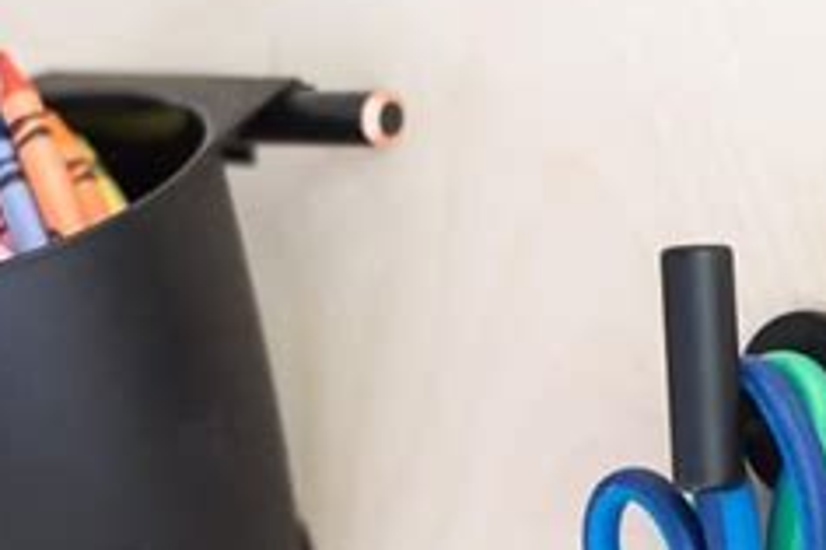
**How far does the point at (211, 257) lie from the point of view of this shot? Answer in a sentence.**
In camera coordinates, the point at (211, 257) has a depth of 74.3 centimeters.

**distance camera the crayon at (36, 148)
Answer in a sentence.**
The crayon at (36, 148) has a depth from the camera of 75.8 centimeters.

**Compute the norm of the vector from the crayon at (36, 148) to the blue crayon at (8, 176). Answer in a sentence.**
From the crayon at (36, 148) to the blue crayon at (8, 176) it is 0.8 centimeters.

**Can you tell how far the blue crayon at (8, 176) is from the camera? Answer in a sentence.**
The range from the camera to the blue crayon at (8, 176) is 75.9 centimeters.

